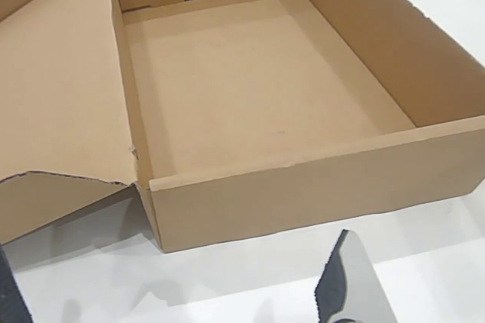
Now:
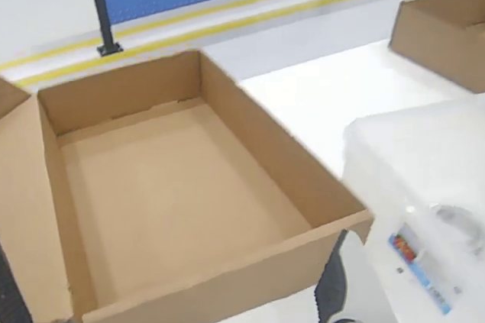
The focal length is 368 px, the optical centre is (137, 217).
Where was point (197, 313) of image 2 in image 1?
[280, 210]
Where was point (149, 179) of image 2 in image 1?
[228, 67]
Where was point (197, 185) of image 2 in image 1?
[287, 79]
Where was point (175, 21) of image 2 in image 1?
out of view
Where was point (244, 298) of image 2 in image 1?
[341, 203]
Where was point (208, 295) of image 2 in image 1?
[303, 187]
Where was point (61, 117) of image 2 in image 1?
out of view
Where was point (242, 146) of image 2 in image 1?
[347, 42]
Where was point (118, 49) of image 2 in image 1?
out of view
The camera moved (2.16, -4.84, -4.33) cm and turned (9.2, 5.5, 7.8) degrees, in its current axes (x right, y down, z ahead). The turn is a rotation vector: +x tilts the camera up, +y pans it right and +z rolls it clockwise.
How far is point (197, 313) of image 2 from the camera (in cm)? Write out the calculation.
Same point in image 1: (280, 210)
Lens distortion: small
Corrected for the turn = (280, 210) rotated by (-9.2, -5.5, -7.8) degrees = (243, 252)
Disparity in y = 252 − 313 = -61 px
Pixels from centre = 252 − 217 = 35 px
Depth = (focal length × move down − pixels from centre × move ahead) ÷ disparity = (368 × (-4.84) − 35 × (-4.33)) ÷ (-61) = (-1781.12 − (-151.55)) ÷ (-61) = -1629.57 ÷ (-61) = 26.7 cm
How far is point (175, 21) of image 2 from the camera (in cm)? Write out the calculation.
Same point in image 1: out of view, so can't triangulate
Depth ≈ 194.3 cm
